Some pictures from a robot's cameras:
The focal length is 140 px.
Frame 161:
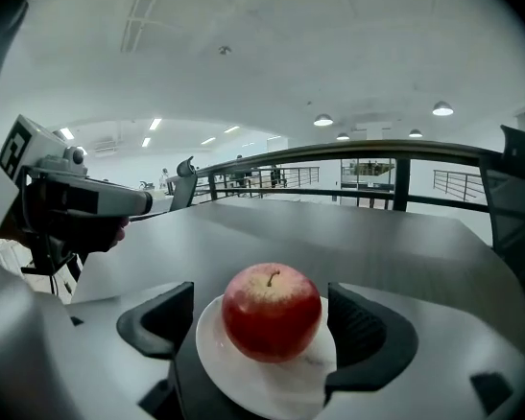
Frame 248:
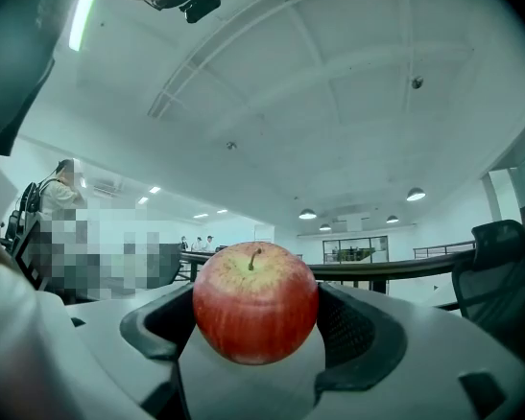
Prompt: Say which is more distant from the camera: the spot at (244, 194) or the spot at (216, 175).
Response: the spot at (244, 194)

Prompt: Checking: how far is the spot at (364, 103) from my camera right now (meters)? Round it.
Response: about 2.1 m

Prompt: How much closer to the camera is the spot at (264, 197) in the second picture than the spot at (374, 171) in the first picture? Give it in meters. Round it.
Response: 1.0 m

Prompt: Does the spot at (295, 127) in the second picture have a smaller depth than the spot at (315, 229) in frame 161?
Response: nope

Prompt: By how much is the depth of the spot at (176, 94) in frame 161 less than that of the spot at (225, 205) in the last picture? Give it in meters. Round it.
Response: 1.7 m

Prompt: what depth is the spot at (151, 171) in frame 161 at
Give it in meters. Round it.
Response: about 5.6 m

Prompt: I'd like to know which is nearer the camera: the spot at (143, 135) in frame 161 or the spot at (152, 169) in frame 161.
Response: the spot at (143, 135) in frame 161

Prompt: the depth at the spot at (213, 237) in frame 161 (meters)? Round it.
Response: about 0.4 m

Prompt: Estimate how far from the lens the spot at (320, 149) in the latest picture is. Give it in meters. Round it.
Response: about 3.4 m

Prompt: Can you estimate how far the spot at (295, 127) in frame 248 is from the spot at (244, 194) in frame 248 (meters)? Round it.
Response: about 2.3 m

